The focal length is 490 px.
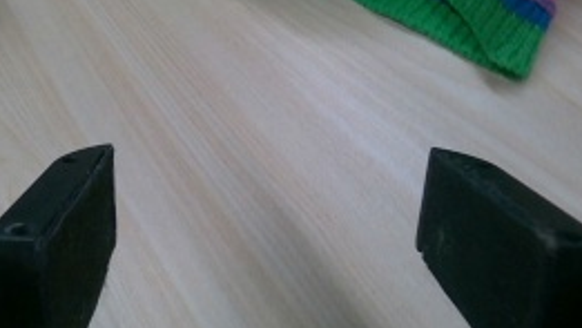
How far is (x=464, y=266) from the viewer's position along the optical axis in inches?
3.53

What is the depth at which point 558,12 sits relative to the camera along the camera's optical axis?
192 millimetres

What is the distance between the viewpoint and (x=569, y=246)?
0.071 m

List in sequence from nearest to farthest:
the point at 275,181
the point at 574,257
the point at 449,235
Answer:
the point at 574,257 → the point at 449,235 → the point at 275,181

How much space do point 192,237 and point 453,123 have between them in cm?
9.9

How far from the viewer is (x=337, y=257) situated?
16.2cm

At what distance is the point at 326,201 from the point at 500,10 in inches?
3.63

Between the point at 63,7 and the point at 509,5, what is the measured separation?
0.202 meters

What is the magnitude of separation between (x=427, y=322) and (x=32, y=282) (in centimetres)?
11.9

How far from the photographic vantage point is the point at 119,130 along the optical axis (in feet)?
0.637

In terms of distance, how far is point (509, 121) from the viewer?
0.576ft

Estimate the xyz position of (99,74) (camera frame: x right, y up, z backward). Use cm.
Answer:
(-8.7, 4.1, -20.9)

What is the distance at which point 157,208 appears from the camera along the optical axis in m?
0.176

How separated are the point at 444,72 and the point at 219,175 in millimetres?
91

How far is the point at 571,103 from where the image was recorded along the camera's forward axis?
0.176m

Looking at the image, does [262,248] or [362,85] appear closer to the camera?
[262,248]

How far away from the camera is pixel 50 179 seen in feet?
0.252

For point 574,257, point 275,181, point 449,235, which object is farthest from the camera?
point 275,181

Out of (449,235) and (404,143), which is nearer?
(449,235)

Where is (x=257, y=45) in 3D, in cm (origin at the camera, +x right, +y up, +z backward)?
(-1.5, 5.0, -20.4)

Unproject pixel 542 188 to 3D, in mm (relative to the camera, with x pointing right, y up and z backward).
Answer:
(77, -7, -164)

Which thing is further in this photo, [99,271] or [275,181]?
[275,181]

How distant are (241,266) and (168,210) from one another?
0.116 ft
